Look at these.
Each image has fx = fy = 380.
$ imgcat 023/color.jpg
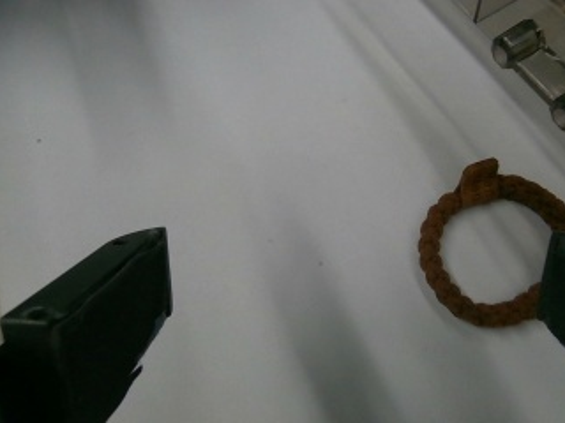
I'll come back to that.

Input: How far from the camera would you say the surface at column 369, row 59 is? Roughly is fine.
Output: 17 centimetres
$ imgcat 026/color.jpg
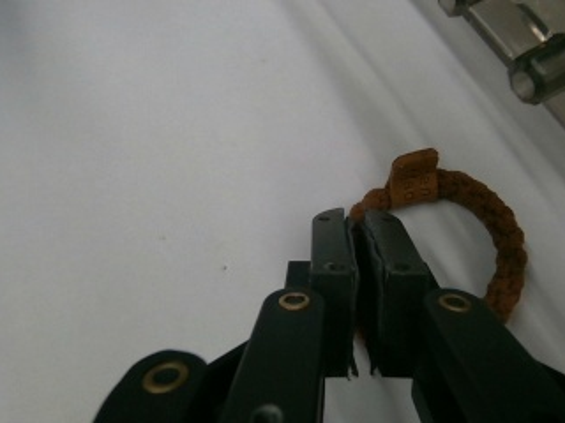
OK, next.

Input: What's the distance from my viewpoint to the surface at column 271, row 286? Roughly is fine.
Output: 11 centimetres
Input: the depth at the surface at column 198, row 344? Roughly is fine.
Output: 11 centimetres
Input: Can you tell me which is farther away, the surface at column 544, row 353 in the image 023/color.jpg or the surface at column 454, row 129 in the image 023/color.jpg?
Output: The surface at column 454, row 129 in the image 023/color.jpg
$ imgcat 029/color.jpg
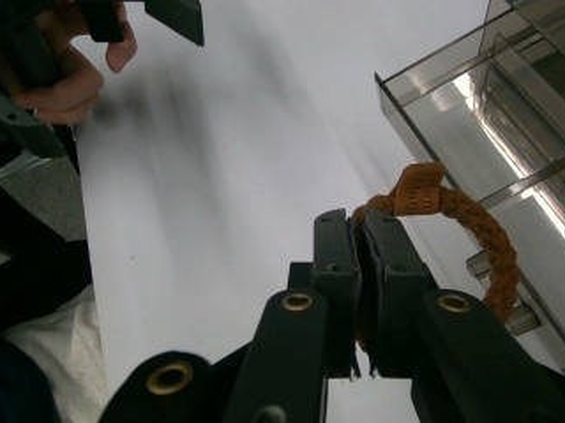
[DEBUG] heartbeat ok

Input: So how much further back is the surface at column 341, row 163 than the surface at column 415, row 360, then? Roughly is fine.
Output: 17 centimetres
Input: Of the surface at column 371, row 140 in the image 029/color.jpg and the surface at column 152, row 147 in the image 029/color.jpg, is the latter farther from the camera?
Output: Yep
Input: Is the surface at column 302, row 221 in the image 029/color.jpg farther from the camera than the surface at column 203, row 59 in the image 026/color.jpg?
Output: Yep
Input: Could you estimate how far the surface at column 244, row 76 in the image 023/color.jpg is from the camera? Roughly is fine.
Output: 18 centimetres
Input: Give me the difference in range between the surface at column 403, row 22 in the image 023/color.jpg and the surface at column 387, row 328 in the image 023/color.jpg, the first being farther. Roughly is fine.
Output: 4 centimetres
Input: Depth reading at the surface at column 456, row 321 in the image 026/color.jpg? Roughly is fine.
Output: 6 centimetres
